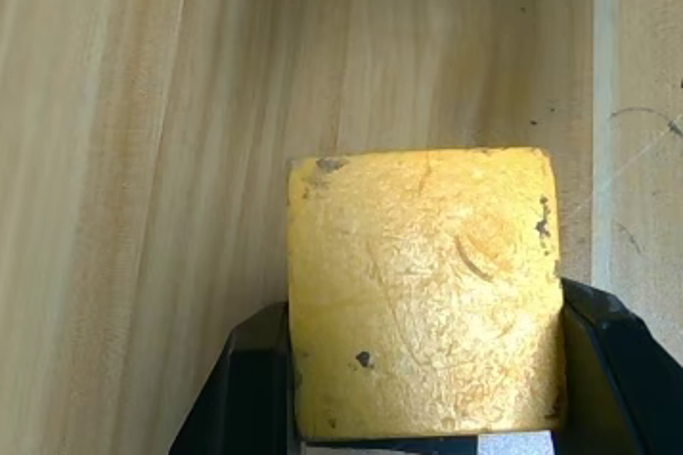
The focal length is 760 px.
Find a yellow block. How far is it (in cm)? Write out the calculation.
Pixel: (423, 253)
Endpoints: (418, 151), (431, 434)
Apparent size = √((431 - 418)² + (434 - 151)²) = 283 px
Real size ≈ 4.1 cm
Distance from the camera = focal length × real size / apparent size = 760 × 4.1 / 283 = 11.0 cm
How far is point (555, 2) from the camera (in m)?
0.252
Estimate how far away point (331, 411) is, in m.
0.107
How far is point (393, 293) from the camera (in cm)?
10.9
